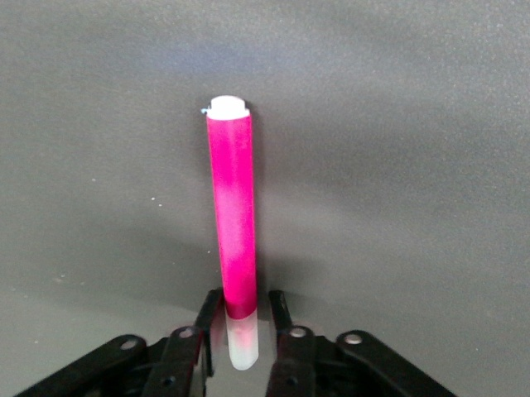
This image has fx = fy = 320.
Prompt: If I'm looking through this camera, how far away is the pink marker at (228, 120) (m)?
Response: 0.106 metres.

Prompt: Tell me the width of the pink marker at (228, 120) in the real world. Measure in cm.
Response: 1.4 centimetres.

